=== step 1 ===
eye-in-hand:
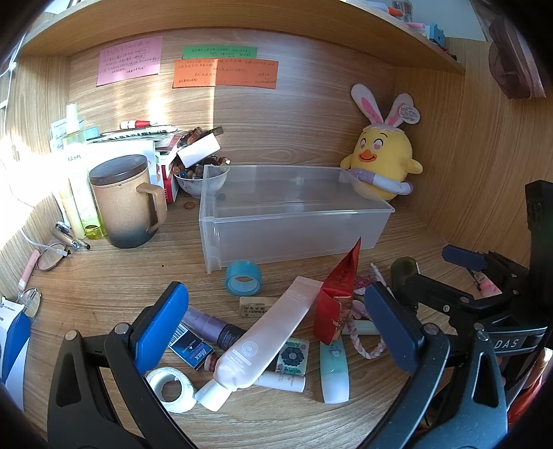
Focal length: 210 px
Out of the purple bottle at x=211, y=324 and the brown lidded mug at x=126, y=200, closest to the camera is the purple bottle.
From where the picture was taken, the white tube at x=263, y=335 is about 0.152 m away.
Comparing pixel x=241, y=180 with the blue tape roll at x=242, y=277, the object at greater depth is pixel x=241, y=180.
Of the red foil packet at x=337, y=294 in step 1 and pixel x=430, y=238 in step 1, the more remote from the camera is pixel x=430, y=238 in step 1.
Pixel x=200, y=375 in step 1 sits 0.141 m from the camera.
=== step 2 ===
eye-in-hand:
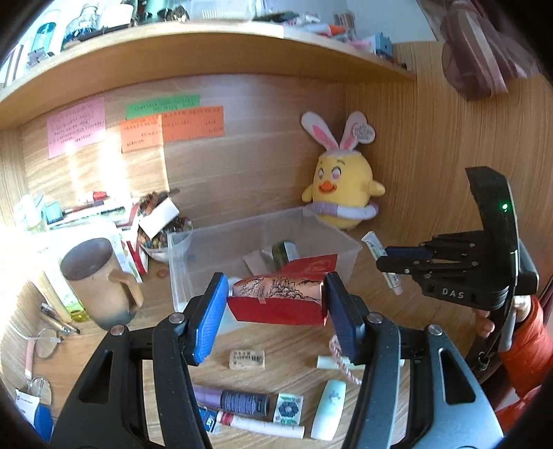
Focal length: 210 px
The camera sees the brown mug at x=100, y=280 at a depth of 0.186 m.
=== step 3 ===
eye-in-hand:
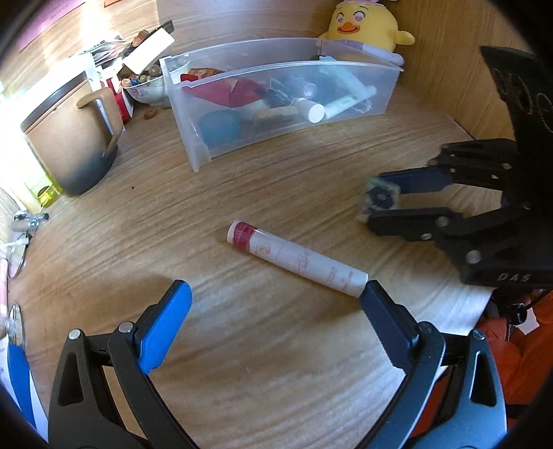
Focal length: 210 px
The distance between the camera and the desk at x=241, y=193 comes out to 0.155 m.
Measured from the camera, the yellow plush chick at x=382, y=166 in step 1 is 0.382 m away.
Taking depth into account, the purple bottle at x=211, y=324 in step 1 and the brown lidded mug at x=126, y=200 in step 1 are 0.182 m apart.
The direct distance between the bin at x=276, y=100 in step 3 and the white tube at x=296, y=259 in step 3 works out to 0.128 m.
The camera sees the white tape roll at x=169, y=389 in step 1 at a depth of 0.122 m.
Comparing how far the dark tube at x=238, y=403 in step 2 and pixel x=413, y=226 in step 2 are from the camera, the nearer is the dark tube at x=238, y=403 in step 2.
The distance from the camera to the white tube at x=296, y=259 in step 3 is 0.115 m.
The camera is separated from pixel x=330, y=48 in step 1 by 0.339 m.
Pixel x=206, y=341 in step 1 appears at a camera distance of 0.169 m.
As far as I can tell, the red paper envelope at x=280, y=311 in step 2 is 0.105 m from the camera.
